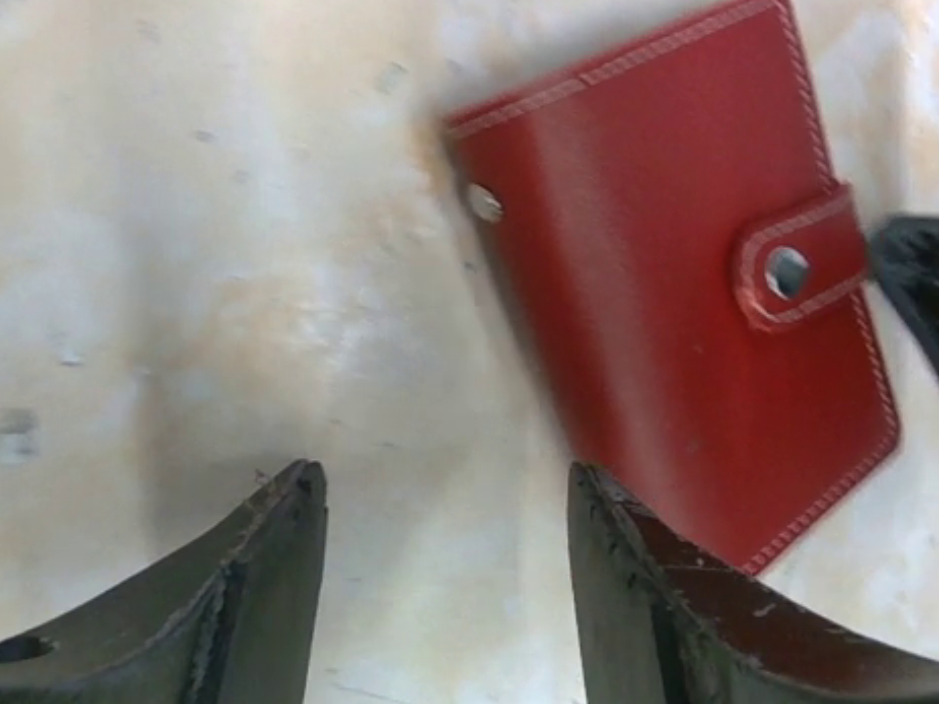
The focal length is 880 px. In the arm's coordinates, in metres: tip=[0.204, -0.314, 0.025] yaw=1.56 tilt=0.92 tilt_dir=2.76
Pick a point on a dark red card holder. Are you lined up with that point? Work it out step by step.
Dark red card holder: pixel (662, 197)
Spot straight below the gripper: (396, 468)
Error right in the picture ≈ 0.044 m
Error up in the picture ≈ 0.051 m
Picture right, in the arm's axes = (cos(yaw), sin(yaw)) = (cos(1.56), sin(1.56)) = (0.011, 1.000)
Picture up, in the arm's axes = (-sin(yaw), cos(yaw)) = (-1.000, 0.011)
Move = error right × picture right + error up × picture up = 0.044 × (0.011, 1.000) + 0.051 × (-1.000, 0.011) = (-0.051, 0.045) m
Goal = tip + move = (0.204, -0.314) + (-0.051, 0.045) = (0.153, -0.269) m
Length of the move = √((-0.051)² + 0.045²) = 0.068 m
Lined up (within 0.02 m)? 0.068 ≥ 0.02, so no
